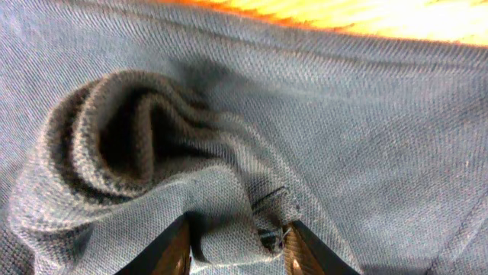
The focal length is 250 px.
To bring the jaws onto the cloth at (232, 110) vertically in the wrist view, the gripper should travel 4 centimeters up.
